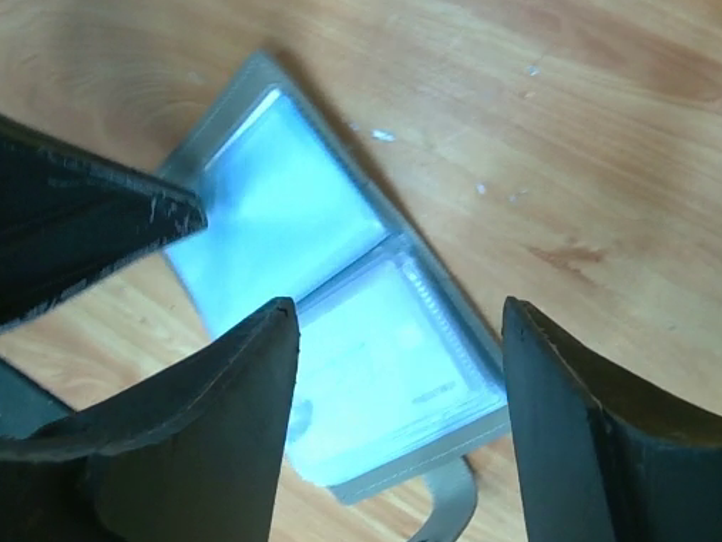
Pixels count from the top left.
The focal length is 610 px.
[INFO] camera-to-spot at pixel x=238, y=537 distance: 9.9 centimeters
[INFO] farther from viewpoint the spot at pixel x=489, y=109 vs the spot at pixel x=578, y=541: The spot at pixel x=489, y=109
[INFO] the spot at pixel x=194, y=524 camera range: 7.9 centimeters
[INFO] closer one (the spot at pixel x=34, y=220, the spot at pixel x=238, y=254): The spot at pixel x=34, y=220
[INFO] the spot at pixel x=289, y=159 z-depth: 21.8 centimeters
